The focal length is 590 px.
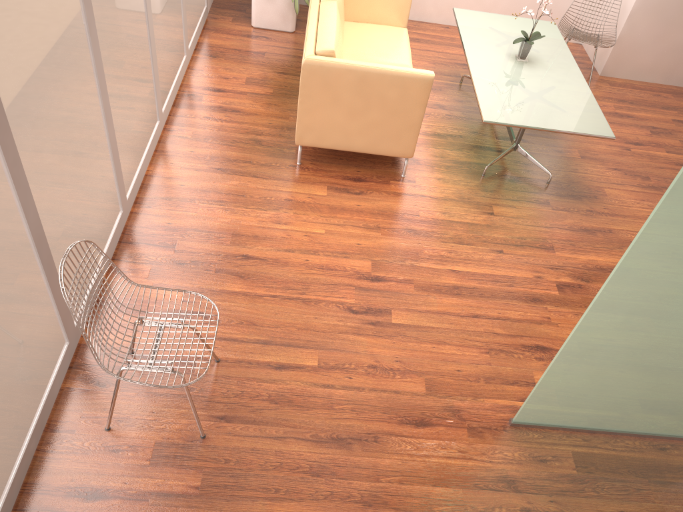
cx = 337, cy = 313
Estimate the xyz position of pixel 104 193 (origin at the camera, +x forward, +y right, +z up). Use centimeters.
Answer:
(323, -128, 66)

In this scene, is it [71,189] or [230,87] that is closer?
[71,189]

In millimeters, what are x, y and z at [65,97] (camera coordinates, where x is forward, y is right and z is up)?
(2596, -1196, 951)

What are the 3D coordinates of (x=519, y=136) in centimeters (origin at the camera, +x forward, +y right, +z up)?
(454, 141, 137)

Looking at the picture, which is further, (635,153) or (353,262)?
(635,153)

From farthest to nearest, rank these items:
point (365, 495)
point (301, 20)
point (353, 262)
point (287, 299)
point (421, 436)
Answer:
point (301, 20) > point (353, 262) > point (287, 299) > point (421, 436) > point (365, 495)

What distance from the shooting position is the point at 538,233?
4.15 metres

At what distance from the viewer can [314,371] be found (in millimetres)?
3131

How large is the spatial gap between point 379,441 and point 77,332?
163 cm

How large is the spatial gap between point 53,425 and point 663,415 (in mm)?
2971

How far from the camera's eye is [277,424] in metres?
2.89

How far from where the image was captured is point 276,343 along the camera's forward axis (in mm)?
3221

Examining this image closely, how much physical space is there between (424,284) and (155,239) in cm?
168

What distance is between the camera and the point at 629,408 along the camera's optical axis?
9.60 feet

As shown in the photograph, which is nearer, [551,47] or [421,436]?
[421,436]

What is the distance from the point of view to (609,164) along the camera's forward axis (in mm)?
4874

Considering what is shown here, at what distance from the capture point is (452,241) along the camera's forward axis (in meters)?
3.97

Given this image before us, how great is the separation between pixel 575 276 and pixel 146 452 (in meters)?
2.87

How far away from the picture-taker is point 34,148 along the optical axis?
2345mm

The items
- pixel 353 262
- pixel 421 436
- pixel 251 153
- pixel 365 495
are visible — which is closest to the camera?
pixel 365 495

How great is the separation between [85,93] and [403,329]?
2043mm

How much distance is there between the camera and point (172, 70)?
4.51m

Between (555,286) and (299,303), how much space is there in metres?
1.68
